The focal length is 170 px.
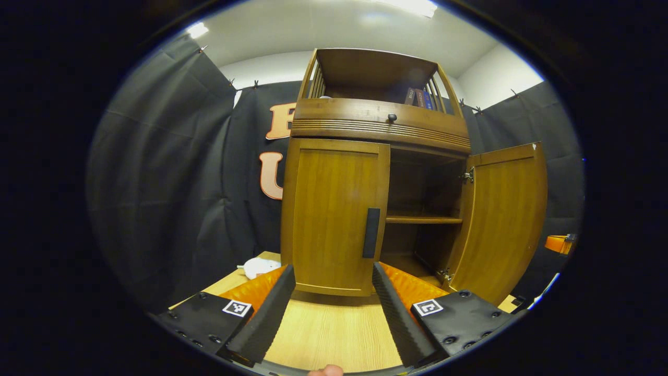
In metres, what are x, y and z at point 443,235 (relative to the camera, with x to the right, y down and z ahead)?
(0.417, 0.191, 0.511)

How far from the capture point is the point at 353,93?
815 millimetres

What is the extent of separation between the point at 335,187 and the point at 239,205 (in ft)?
2.699

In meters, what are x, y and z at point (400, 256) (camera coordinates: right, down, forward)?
(0.346, 0.382, 0.750)

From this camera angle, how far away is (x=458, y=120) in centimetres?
38.9

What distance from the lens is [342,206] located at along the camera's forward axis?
1.413 feet

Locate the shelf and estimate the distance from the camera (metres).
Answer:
(422, 220), 0.419 metres

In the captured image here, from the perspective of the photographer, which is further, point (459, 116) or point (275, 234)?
point (275, 234)

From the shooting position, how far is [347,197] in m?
0.429

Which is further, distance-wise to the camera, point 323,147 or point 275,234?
point 275,234

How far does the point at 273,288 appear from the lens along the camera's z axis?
0.098m

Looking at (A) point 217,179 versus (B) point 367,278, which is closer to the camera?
(B) point 367,278

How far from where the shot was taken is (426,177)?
73.9 cm

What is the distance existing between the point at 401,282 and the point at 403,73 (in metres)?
0.958

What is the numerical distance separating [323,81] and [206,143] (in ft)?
2.648

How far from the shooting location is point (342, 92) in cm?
81.7

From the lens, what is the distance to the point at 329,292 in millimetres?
446

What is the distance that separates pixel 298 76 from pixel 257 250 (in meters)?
1.493
